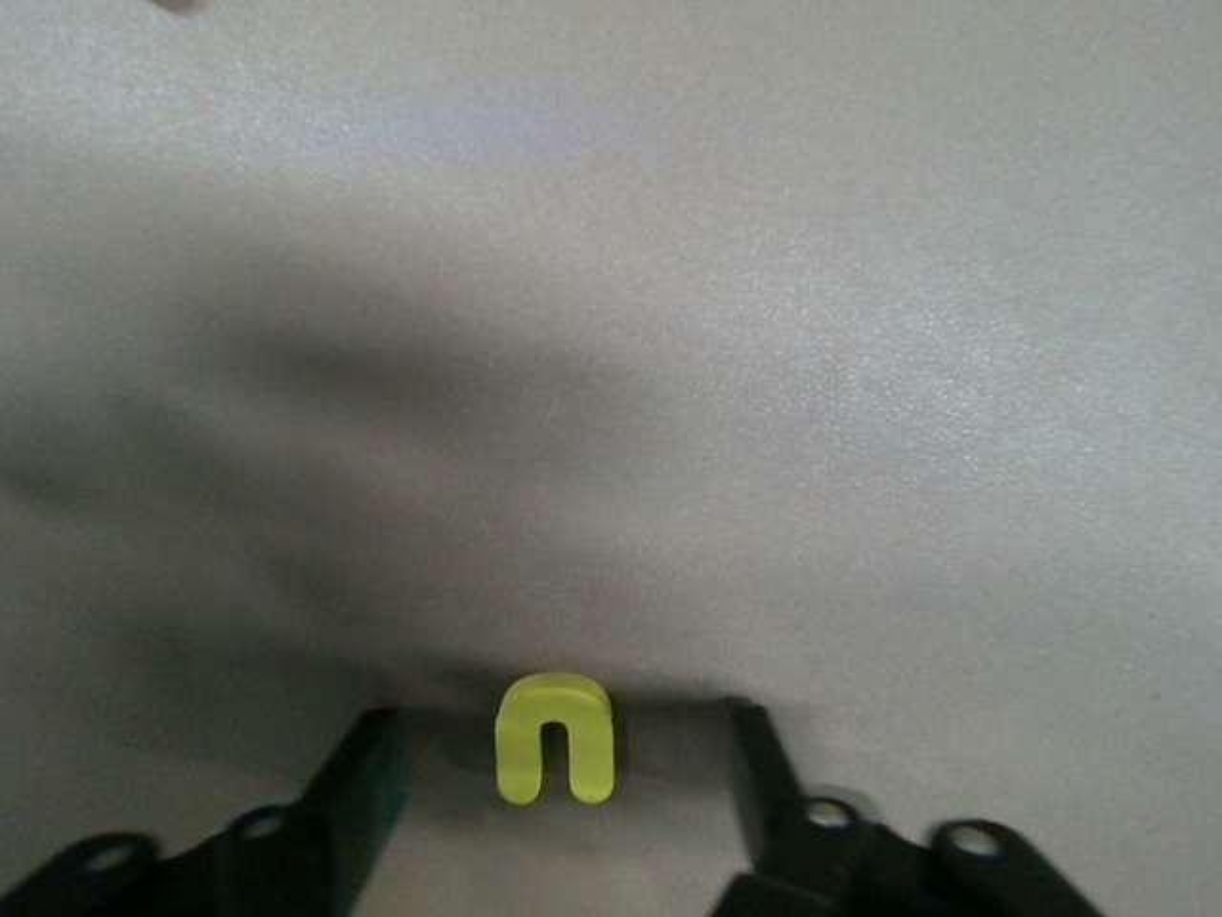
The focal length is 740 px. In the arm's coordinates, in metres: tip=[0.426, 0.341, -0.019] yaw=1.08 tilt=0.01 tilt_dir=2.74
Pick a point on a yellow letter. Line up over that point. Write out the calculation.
Yellow letter: pixel (575, 702)
Where the gripper would land: (566, 730)
Offset right in the image ≈ 0.003 m
Offset up in the image ≈ 0.015 m
Image right, in the arm's axes = (cos(yaw), sin(yaw)) = (cos(1.08), sin(1.08)) = (0.471, 0.882)
Image up, in the arm's axes = (-sin(yaw), cos(yaw)) = (-0.882, 0.471)
Move = offset right · image right + offset up · image up = 0.003 · (0.471, 0.882) + 0.015 · (-0.882, 0.471) = (-0.012, 0.010) m
Goal = tip + move = (0.426, 0.341) + (-0.012, 0.010) = (0.414, 0.351) m
Distance to move = √((-0.012)² + 0.010²) = 0.016 m
Lined up already (within 0.02 m)? 0.016 < 0.02, so yes
